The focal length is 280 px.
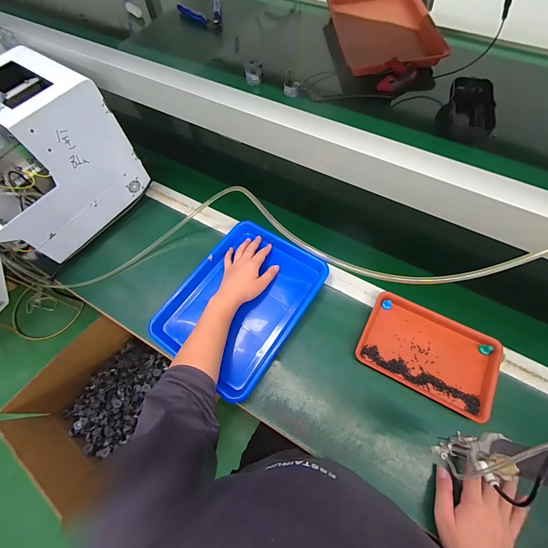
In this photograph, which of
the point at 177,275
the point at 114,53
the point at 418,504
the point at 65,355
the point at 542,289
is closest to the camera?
the point at 418,504

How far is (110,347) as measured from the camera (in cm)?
114.2

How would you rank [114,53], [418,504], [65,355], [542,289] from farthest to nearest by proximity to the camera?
[65,355], [542,289], [114,53], [418,504]

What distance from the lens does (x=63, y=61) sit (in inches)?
20.53

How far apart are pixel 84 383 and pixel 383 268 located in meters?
1.156

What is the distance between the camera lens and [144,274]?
67.8 centimetres

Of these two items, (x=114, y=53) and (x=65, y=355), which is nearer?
(x=114, y=53)

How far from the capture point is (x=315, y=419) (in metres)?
0.502

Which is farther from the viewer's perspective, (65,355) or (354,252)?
(65,355)

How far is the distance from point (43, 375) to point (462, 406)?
1171 mm

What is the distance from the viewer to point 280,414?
509 millimetres

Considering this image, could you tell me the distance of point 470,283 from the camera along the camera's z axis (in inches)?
38.02

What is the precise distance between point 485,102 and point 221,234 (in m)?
0.539

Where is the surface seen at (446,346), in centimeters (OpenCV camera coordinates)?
(33.7, 14.2, 53.9)

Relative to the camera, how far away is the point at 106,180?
0.636 metres

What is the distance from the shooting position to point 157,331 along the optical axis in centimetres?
56.2

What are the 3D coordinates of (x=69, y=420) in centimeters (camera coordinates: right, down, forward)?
(-77.2, 55.4, 104.4)

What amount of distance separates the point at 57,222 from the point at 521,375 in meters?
0.977

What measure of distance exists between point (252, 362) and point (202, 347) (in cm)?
10.7

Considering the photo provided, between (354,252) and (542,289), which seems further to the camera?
(542,289)

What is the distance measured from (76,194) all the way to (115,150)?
12.8 cm

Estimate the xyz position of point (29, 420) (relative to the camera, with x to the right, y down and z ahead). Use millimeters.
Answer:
(-786, 470, 888)

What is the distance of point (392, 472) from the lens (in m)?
0.454
